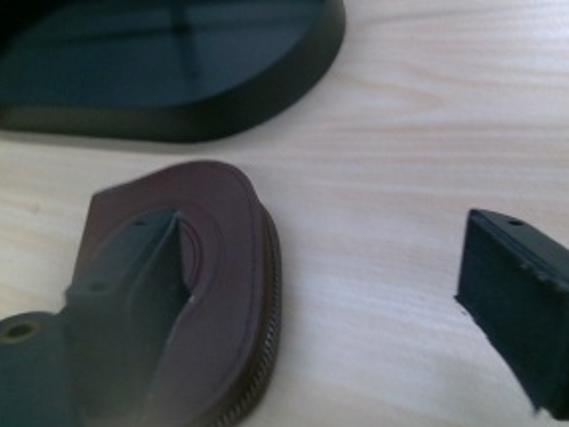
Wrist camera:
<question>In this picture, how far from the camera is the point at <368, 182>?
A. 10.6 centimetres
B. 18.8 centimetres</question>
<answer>B</answer>
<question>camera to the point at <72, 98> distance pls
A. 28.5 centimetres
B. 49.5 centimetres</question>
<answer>A</answer>
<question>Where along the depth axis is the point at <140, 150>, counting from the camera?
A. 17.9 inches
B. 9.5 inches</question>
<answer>B</answer>
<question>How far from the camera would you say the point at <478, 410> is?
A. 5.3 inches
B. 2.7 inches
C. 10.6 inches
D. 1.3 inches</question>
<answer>A</answer>
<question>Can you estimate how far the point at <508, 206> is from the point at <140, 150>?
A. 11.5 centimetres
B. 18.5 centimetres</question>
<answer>B</answer>
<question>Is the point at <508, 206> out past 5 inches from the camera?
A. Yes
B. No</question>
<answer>A</answer>
